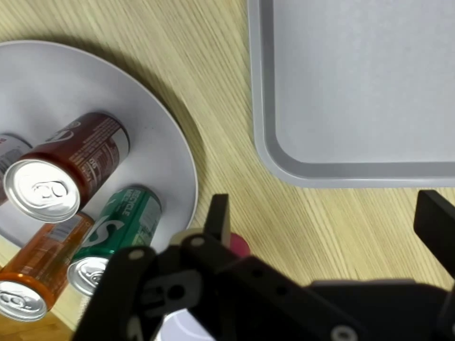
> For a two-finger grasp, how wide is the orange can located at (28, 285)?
55 millimetres
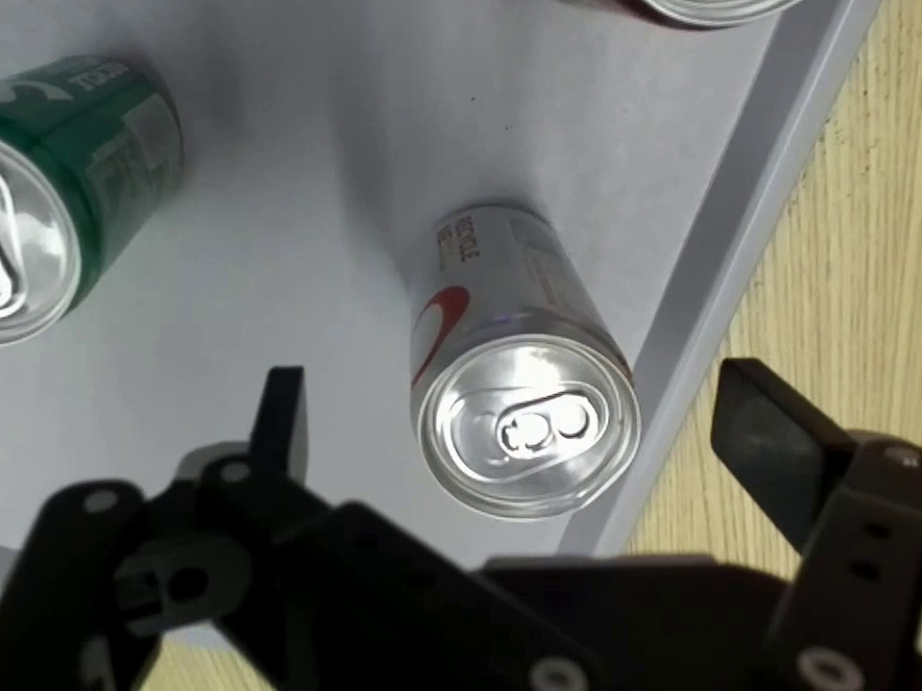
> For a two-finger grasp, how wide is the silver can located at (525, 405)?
52 millimetres
